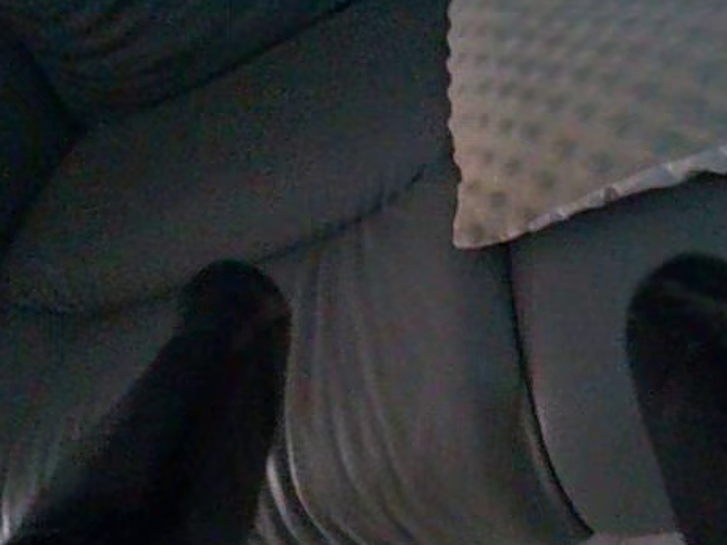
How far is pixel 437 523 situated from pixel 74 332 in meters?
0.35

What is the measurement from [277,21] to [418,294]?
0.39 m

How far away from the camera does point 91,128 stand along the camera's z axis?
2.429 feet

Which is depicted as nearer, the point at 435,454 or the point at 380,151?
the point at 435,454

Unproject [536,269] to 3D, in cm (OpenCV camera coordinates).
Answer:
(9.1, -0.1, 32.7)

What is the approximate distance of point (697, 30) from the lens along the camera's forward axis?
0.939ft

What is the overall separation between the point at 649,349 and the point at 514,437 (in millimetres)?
231

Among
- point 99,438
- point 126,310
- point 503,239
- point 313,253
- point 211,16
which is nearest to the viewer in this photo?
point 99,438

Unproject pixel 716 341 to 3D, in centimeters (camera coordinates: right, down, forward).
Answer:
(4.5, 0.9, 7.7)

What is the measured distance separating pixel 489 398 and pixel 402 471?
0.212 feet

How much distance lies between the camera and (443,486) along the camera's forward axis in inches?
12.96

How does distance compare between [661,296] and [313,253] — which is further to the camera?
[313,253]

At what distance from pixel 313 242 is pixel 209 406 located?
382mm

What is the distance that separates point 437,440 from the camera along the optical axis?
1.065 feet

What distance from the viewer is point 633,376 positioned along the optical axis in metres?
0.10

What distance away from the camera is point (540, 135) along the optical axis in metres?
0.31

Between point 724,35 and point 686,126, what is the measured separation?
5.0cm

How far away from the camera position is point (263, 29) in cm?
63.3

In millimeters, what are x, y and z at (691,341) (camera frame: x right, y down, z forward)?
(43, 9, 81)

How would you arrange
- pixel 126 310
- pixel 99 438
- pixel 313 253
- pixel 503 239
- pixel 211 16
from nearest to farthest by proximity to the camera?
pixel 99 438, pixel 503 239, pixel 313 253, pixel 126 310, pixel 211 16

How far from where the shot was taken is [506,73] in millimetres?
344

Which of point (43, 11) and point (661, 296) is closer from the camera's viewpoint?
point (661, 296)

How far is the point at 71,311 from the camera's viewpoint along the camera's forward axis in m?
0.56
